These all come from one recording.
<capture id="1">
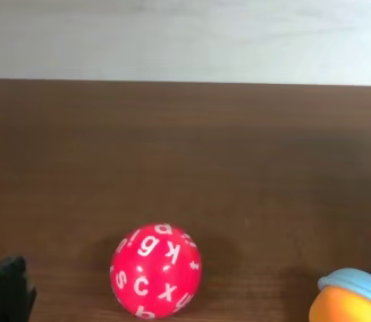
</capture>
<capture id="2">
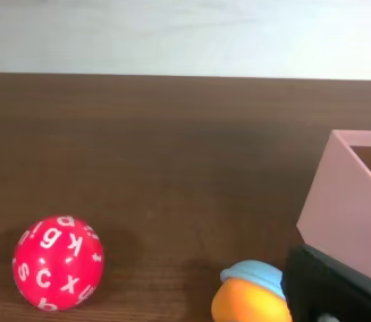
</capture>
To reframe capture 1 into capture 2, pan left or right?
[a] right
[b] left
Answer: [a] right
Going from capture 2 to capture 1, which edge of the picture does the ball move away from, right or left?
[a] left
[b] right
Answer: [a] left
